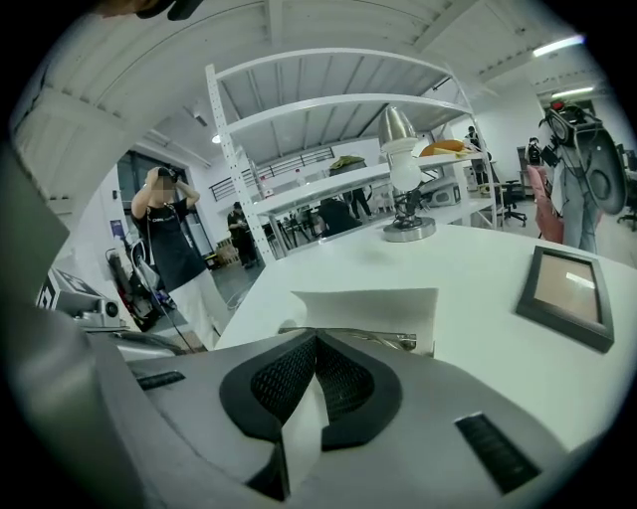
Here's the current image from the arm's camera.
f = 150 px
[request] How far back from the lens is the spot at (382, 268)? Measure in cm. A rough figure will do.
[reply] around 27cm
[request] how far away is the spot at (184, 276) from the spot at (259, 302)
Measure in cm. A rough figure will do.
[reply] around 89cm
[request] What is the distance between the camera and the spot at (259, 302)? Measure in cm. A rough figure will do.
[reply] around 31cm
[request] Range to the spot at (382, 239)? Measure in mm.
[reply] around 435mm
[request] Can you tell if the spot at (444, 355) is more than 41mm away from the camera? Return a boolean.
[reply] true
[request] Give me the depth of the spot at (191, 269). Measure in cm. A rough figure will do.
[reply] around 86cm
